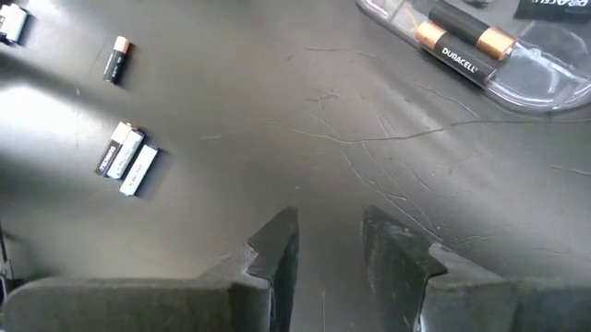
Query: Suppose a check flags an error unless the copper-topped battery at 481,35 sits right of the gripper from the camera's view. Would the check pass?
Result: yes
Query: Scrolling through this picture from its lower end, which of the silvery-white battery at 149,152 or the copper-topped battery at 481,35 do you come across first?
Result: the silvery-white battery
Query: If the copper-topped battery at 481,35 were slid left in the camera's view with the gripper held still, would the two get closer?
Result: yes
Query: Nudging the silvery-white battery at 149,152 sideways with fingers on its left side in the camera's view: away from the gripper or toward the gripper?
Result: toward the gripper
